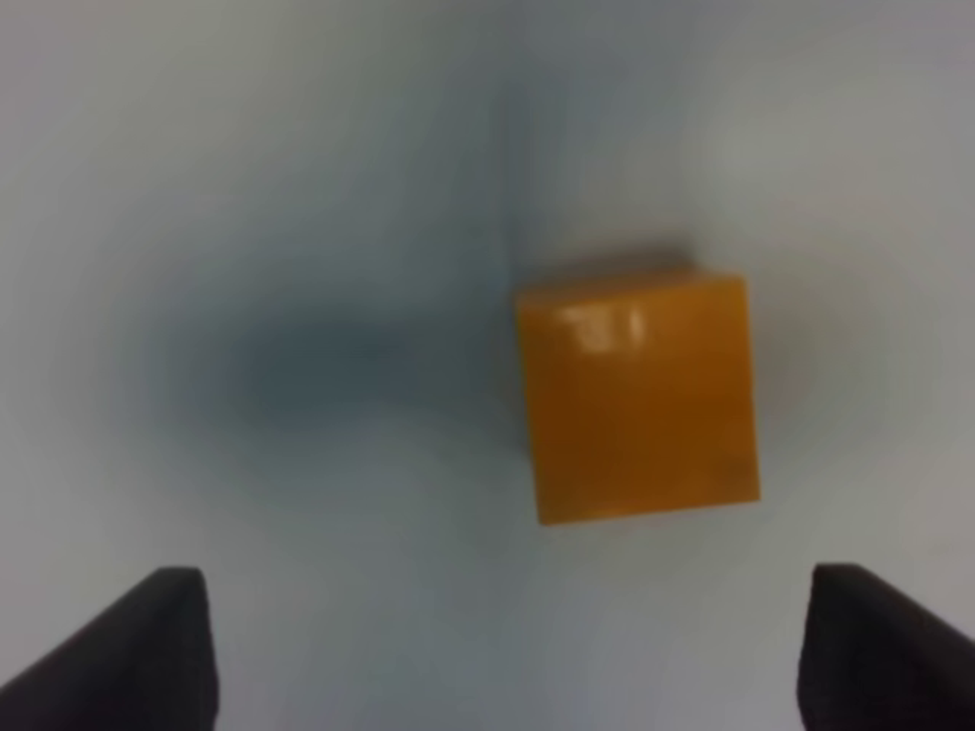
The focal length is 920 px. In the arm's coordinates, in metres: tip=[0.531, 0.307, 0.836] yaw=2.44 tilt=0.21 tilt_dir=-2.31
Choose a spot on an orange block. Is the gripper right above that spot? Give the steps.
Orange block: pixel (637, 361)
Spot straight below the gripper: (507, 434)
Offset right in the picture ≈ 0.022 m
Offset up in the picture ≈ 0.024 m
Picture right, in the arm's axes = (cos(yaw), sin(yaw)) = (cos(2.44), sin(2.44)) = (-0.764, 0.645)
Picture up, in the arm's axes = (-sin(yaw), cos(yaw)) = (-0.645, -0.764)
Move = offset right × picture right + offset up × picture up = 0.022 × (-0.764, 0.645) + 0.024 × (-0.645, -0.764) = (-0.032, -0.004) m
Target = tip + move = (0.531, 0.307) + (-0.032, -0.004) = (0.499, 0.303) m
Length of the move = √((-0.032)² + (-0.004)²) = 0.032 m
Lined up (within 0.02 m)? 0.032 ≥ 0.02, so no
